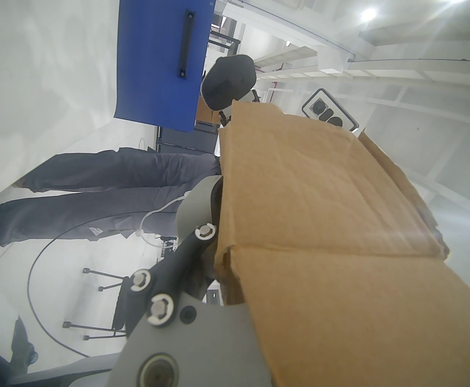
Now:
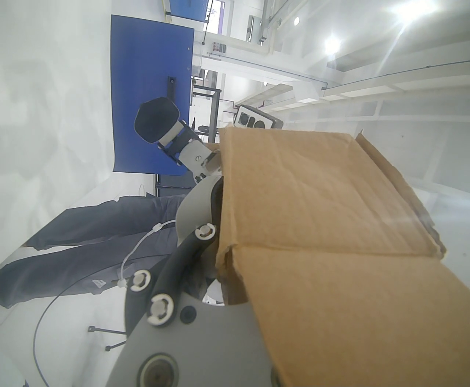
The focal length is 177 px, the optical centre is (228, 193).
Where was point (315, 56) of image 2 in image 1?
[348, 22]
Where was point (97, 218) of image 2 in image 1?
[96, 166]
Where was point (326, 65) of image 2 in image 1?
[358, 34]
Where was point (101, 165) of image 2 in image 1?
[101, 110]
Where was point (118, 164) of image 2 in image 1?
[119, 110]
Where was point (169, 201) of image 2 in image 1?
[171, 158]
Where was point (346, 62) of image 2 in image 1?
[380, 35]
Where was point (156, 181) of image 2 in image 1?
[158, 137]
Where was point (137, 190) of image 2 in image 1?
[138, 143]
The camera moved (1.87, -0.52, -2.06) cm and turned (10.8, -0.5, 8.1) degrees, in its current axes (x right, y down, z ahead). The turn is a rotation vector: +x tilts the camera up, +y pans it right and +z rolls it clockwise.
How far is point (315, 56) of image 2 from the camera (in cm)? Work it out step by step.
Match in image 1: (348, 22)
Lens distortion: too large to triangulate
Depth: about 455.5 cm
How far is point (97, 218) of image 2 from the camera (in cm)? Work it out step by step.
Match in image 1: (96, 166)
Lens distortion: small
Corrected for the turn = (96, 166) rotated by (-10.8, 0.5, -8.1) degrees = (98, 218)
Disparity in x = 98 - 97 = 1 px, too small to triangulate
Depth: about 78.2 cm
